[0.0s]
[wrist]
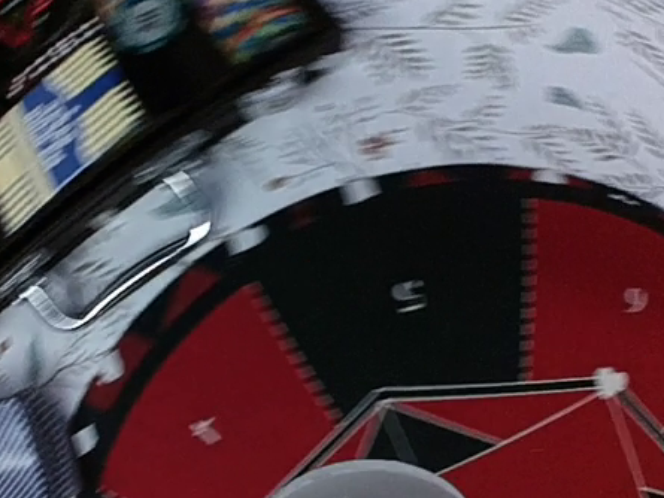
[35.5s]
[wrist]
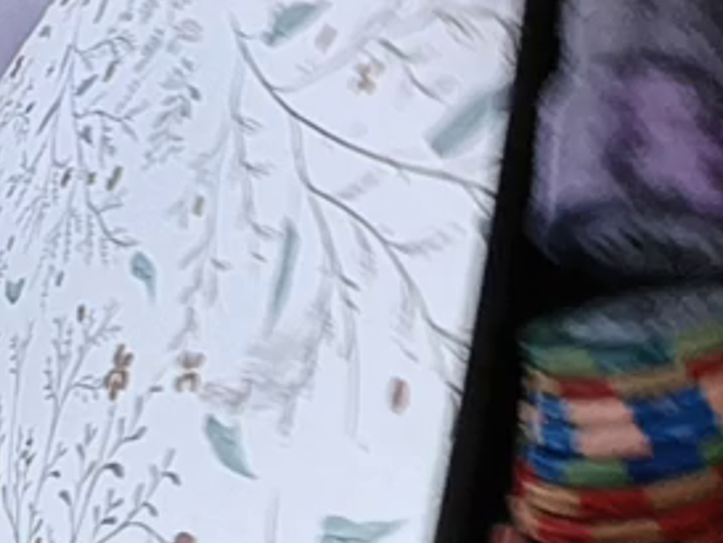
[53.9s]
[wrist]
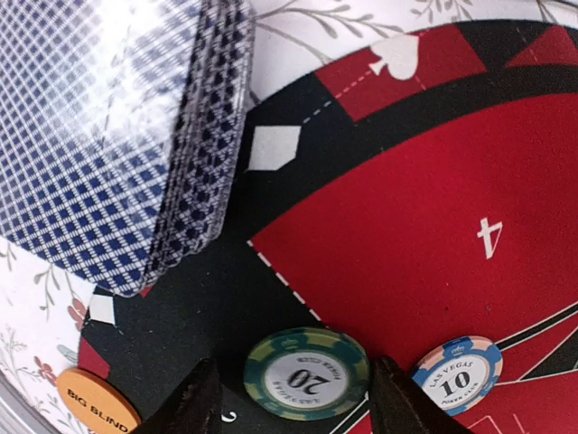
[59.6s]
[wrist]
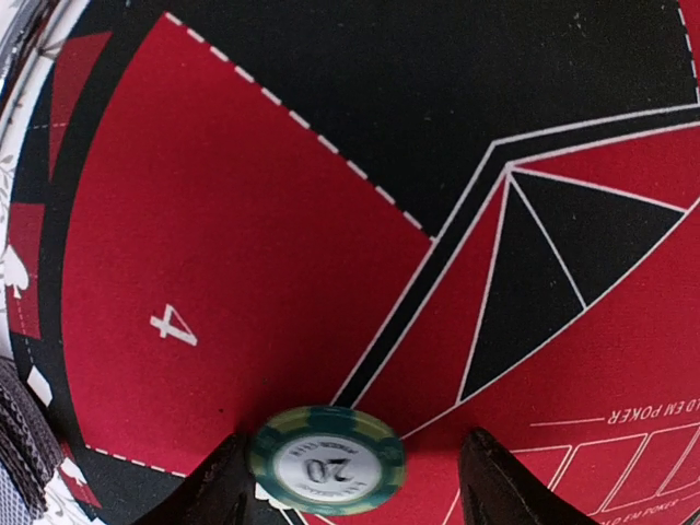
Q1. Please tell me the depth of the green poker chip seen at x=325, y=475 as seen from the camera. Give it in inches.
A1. 3.3 in

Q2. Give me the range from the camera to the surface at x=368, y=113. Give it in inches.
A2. 2.7 in

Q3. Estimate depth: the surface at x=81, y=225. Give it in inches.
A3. 3.0 in

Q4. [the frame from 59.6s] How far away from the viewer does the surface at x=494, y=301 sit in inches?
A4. 3.2 in

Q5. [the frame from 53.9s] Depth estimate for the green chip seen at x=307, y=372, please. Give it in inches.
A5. 3.4 in

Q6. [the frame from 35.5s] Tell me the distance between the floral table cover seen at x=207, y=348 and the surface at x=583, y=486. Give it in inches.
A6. 6.6 in

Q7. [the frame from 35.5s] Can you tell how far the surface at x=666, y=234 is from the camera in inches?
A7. 4.9 in

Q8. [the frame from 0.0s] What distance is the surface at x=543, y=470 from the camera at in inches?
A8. 8.3 in

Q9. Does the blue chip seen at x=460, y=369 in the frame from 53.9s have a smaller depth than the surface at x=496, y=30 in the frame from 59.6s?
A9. no

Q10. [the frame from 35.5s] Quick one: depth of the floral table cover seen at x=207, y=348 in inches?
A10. 10.5 in

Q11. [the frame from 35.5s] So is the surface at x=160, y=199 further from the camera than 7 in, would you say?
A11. yes

